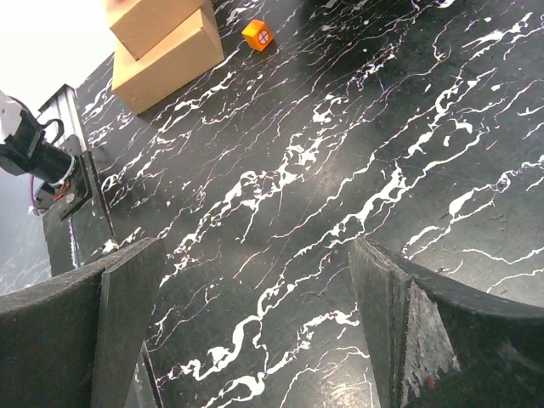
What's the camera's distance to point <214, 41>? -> ~51.5 cm
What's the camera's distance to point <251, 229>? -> ~36.9 cm
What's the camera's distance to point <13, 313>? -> ~6.6 cm
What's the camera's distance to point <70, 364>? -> ~7.8 cm
